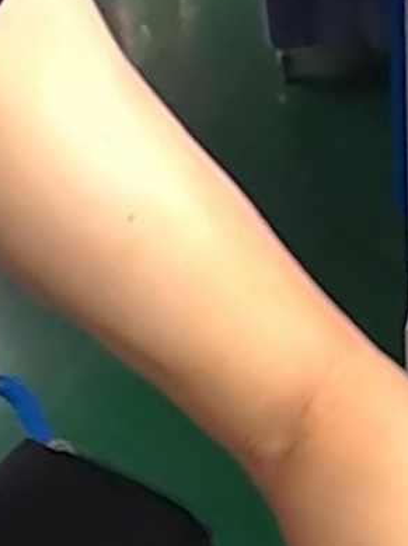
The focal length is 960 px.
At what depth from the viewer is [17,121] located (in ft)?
0.80

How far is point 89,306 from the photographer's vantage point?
0.29 metres

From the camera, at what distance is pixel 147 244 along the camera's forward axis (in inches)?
10.67

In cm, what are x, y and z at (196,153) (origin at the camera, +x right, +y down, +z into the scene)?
(-0.2, -3.9, 31.4)

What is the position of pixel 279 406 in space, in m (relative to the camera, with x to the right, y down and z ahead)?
(0.025, 0.044, 0.318)

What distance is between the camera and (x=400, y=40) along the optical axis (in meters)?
0.86

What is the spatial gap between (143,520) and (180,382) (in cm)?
66.3

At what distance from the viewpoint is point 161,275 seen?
10.78 inches

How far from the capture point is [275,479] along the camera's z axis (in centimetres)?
34.4

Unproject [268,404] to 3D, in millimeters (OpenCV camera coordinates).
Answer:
(21, 43, 314)

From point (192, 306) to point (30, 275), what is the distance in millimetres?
49

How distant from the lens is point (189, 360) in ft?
0.97

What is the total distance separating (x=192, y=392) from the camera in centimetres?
31.9

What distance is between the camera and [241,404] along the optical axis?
311 millimetres
